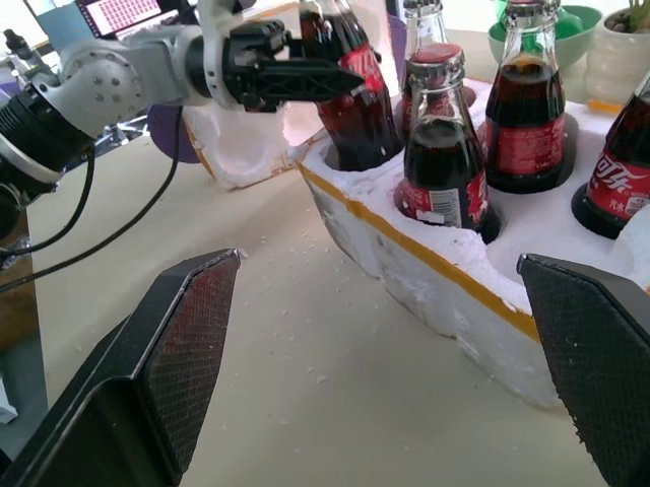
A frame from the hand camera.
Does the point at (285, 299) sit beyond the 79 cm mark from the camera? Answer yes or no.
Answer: No
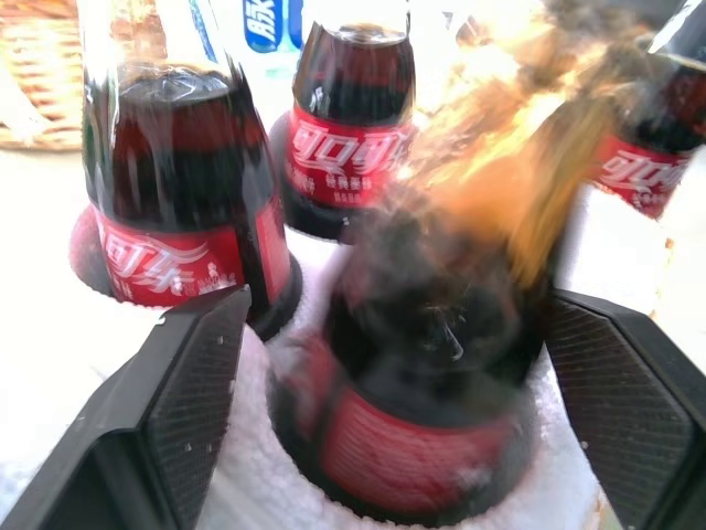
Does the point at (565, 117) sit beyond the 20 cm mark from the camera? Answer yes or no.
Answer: No
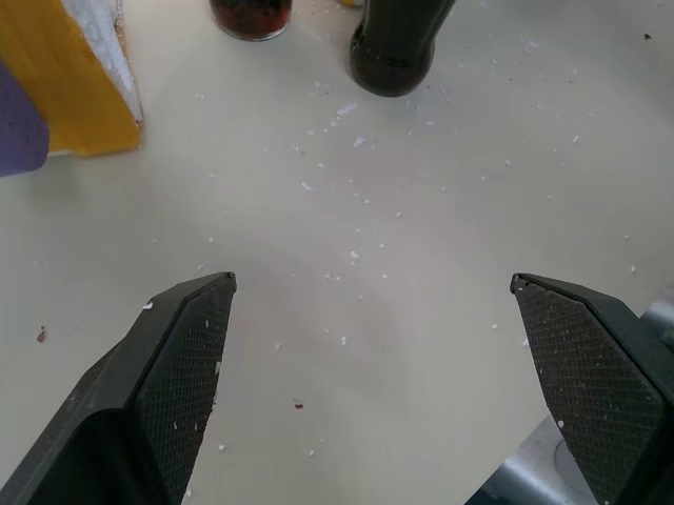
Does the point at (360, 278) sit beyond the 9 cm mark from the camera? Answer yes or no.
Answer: Yes
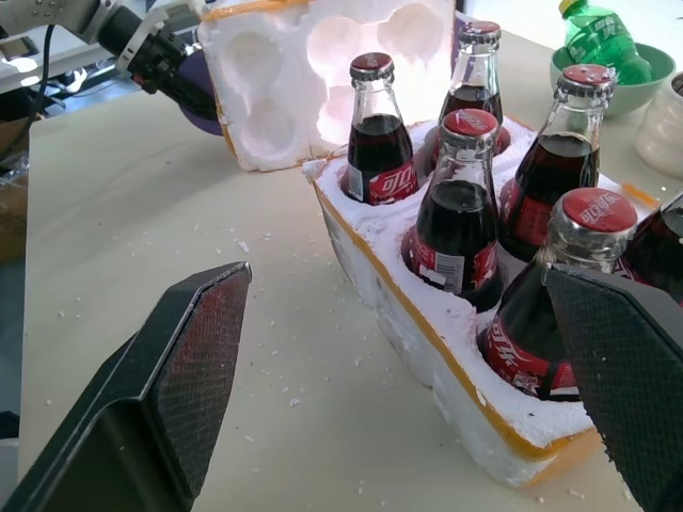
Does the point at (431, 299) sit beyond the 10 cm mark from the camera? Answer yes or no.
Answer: Yes
